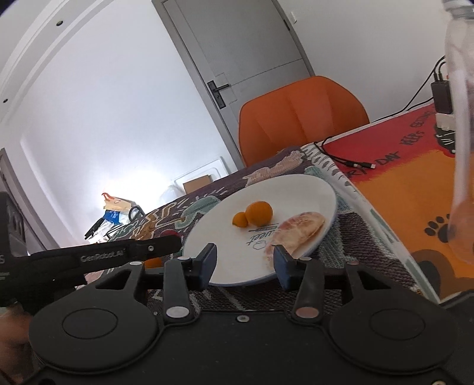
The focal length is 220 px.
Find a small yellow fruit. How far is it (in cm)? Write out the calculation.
Pixel: (259, 214)
Opposite edges: (246, 218), (272, 209)
Size in pixels = sqrt((272 - 246)^2 + (218 - 209)^2) = 28 px
Actual size: about 3.7 cm
Distance from the camera = focal length * actual size / size in pixels = 220 * 3.7 / 28 = 29.1 cm
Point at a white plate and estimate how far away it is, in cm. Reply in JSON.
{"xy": [295, 194], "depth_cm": 31.0}
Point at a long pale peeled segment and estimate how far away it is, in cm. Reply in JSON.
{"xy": [302, 226], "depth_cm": 24.1}
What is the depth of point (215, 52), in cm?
142.6
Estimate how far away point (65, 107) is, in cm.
151.7
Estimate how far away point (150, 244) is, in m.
0.152
